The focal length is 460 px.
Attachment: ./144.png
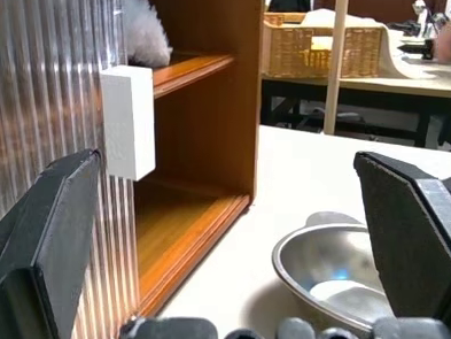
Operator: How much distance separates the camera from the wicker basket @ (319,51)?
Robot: The range from the camera to the wicker basket @ (319,51) is 110.6 centimeters.
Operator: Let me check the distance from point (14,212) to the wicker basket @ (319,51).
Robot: The Euclidean distance from point (14,212) to the wicker basket @ (319,51) measures 110.3 centimeters.
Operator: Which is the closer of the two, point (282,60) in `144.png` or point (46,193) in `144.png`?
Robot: Of the two, point (282,60) in `144.png` and point (46,193) in `144.png`, the one nearest the camera is point (46,193) in `144.png`.
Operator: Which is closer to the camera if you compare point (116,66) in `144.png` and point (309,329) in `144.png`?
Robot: Depth-wise, of point (116,66) in `144.png` and point (309,329) in `144.png`, the nearer is point (309,329) in `144.png`.
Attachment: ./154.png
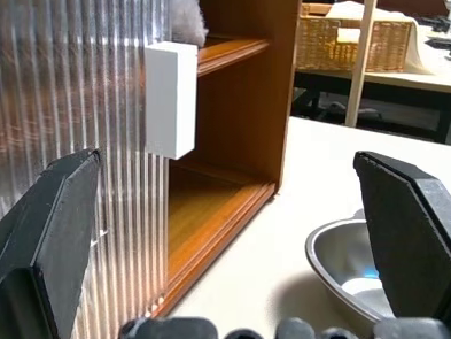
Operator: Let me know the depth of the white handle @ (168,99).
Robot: Along the camera's viewing axis, the white handle @ (168,99) is 21.0 centimeters out.
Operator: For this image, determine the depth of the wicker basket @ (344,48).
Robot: The image puts the wicker basket @ (344,48) at a depth of 110.2 centimeters.
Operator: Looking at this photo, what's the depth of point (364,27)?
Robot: The camera's distance to point (364,27) comes out to 93.6 centimeters.
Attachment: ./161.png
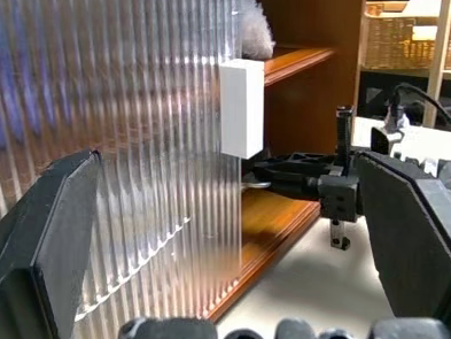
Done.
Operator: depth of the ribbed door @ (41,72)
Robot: The scene depth at the ribbed door @ (41,72) is 16.0 centimeters.
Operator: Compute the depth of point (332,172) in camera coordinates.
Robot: From the viewpoint of this photo, point (332,172) is 37.2 centimeters away.
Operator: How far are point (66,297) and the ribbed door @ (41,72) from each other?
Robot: Going straight from point (66,297) to the ribbed door @ (41,72) covers 10.6 centimeters.
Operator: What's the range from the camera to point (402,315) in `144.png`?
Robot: From where the picture was taken, point (402,315) in `144.png` is about 8.9 centimeters away.
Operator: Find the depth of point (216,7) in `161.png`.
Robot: The camera is separated from point (216,7) in `161.png` by 23.9 centimeters.
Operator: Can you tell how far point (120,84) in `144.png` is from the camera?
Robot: Relative to the camera, point (120,84) in `144.png` sits at a depth of 20.7 centimeters.
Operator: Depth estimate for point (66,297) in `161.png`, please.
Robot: The scene depth at point (66,297) in `161.png` is 8.0 centimeters.
